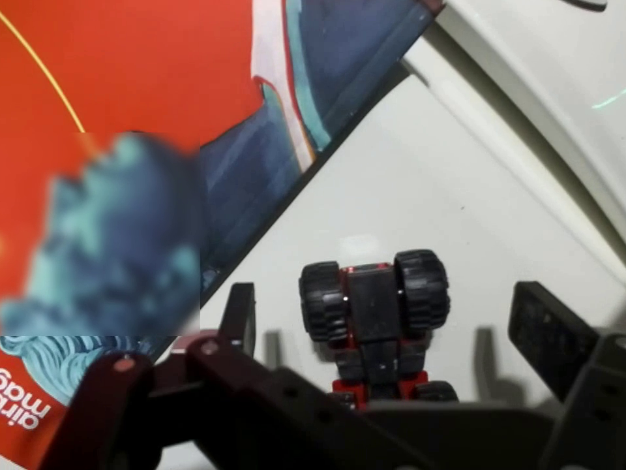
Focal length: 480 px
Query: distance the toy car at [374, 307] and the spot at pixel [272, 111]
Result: 8.4 cm
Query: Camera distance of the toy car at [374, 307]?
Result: 17.8 cm
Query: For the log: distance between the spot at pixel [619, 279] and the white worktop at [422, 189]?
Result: 9.8 cm
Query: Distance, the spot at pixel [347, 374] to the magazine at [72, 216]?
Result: 13.1 cm
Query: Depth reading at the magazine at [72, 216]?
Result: 19.7 cm
